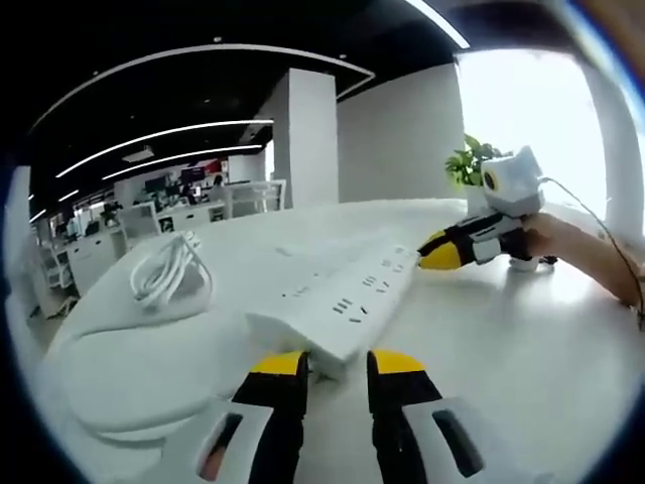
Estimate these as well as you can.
depth of pixel column 496, row 206: 0.2 m
how much farther pixel column 267, row 94 is than pixel column 398, row 132: 0.5 m
straight-line distance pixel column 340, row 233 to pixel column 496, row 206: 0.3 m
pixel column 191, row 258 depth estimate: 0.2 m
viewer distance to pixel column 391, row 189: 2.9 m
pixel column 245, row 140 to pixel column 391, row 189 dist: 4.1 m
pixel column 340, row 233 observed depth: 0.4 m
range to pixel column 245, row 140: 4.7 m
